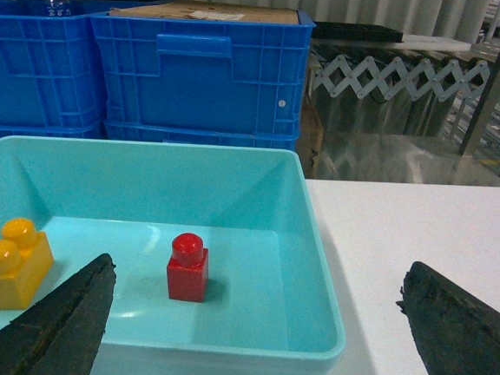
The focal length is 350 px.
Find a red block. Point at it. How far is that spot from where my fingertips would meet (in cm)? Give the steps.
Where the fingertips would meet: at (259, 268), depth ≈ 10.1 cm
Red block: at (189, 267), depth ≈ 28.8 cm
Ahead = object depth - fingertip depth = 28.8 - 10.1 = 18.7 cm
Right of the fingertips ≈ -4.1 cm
Down from the fingertips ≈ 4.1 cm
Distance = √(ahead² + right² + down²) = √(18.7² + (-4.1)² + 4.1²) = 19.6 cm
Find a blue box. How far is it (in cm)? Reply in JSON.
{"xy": [317, 260], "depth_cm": 21.9}
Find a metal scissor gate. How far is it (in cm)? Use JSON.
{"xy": [396, 77], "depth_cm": 126.0}
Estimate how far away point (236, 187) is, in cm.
38.0
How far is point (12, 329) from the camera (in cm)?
6.9
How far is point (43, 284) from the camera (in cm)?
31.6
